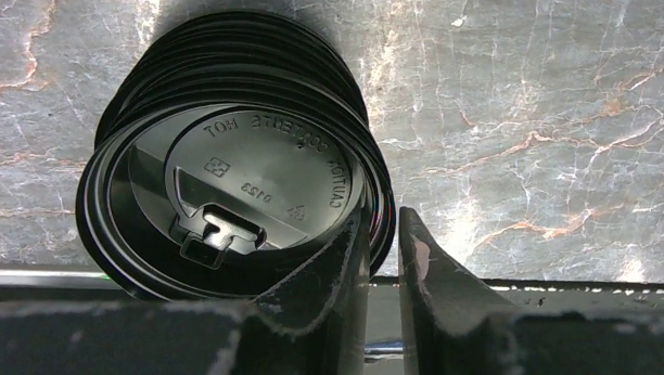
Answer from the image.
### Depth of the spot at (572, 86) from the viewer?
Approximately 22.1 cm.

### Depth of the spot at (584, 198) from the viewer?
Approximately 27.2 cm.

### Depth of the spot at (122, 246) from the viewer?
Approximately 15.4 cm.

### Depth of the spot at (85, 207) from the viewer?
Approximately 14.4 cm.

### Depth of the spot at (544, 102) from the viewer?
Approximately 22.5 cm.

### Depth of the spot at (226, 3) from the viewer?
Approximately 18.1 cm.

